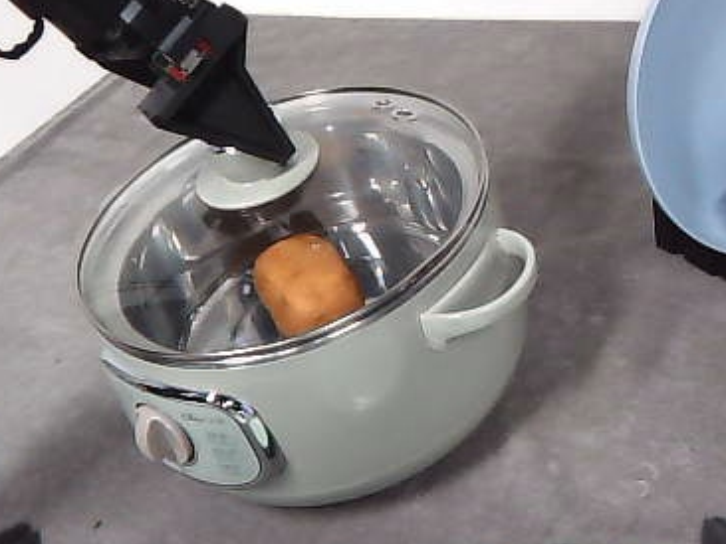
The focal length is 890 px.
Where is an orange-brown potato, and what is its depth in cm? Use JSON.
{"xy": [306, 286], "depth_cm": 51.6}
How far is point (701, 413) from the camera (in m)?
0.497
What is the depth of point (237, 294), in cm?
59.1
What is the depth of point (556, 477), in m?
0.492
